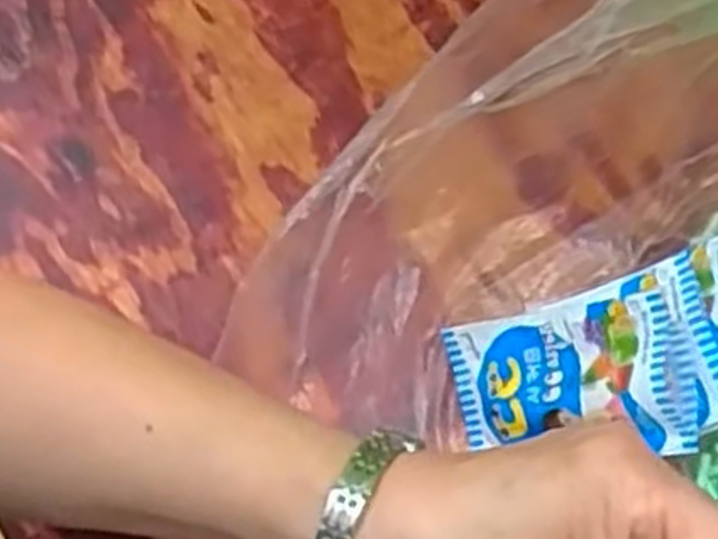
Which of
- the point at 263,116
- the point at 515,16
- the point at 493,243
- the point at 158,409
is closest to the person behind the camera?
the point at 158,409

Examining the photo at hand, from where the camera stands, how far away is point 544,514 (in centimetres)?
29.4

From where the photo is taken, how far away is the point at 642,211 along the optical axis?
0.47m

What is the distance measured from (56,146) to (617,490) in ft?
1.14

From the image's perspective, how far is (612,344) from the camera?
415mm

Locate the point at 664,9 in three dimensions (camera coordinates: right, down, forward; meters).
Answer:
(0.106, -0.090, 0.366)

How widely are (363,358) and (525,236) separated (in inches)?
3.50

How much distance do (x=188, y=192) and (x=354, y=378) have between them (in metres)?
0.13

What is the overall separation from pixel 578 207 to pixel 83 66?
25.3 cm

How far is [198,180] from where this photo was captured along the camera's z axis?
0.52 meters

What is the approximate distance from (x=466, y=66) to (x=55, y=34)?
0.823ft

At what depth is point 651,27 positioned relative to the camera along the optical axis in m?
0.38

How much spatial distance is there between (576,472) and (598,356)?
0.423ft

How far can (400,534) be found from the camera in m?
0.31

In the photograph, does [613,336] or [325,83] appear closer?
[613,336]

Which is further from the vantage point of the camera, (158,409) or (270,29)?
(270,29)

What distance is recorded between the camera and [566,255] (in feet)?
1.57

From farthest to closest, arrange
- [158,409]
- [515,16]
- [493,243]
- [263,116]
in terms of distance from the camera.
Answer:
1. [263,116]
2. [493,243]
3. [515,16]
4. [158,409]

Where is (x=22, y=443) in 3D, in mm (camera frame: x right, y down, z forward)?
(-102, 52, 354)

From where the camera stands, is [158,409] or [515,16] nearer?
[158,409]

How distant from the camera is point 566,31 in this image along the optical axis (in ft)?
1.26

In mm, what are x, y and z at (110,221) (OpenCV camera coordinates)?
(-114, -23, 523)

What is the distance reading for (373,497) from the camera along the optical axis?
31.5cm
